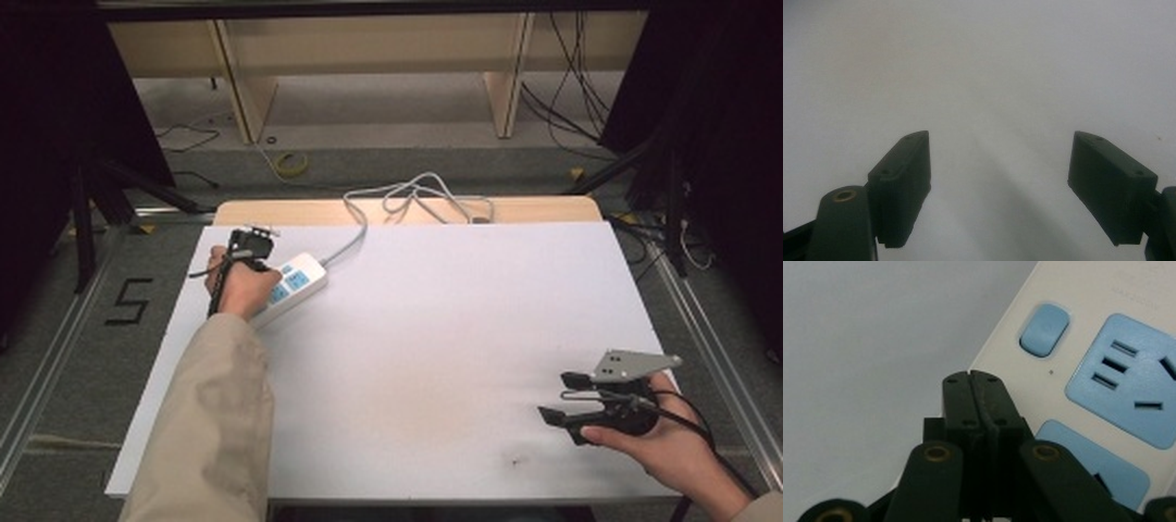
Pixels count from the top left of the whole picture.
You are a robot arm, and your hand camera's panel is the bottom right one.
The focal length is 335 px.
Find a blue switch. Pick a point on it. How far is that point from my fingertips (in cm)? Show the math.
Where the fingertips would meet: pixel (971, 398), depth ≈ 11.4 cm
Blue switch: pixel (1043, 329), depth ≈ 11.2 cm
Ahead = object depth − fingertip depth = 11.2 − 11.4 = -0.2 cm
Right of the fingertips ≈ 2.4 cm
Down from the fingertips ≈ -2.3 cm
Straight-line distance = √(ahead² + right² + down²) = √((-0.2)² + 2.4² + (-2.3)²) = 3.3 cm
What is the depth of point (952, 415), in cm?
8.0
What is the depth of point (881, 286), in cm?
17.1
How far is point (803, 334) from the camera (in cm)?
17.4
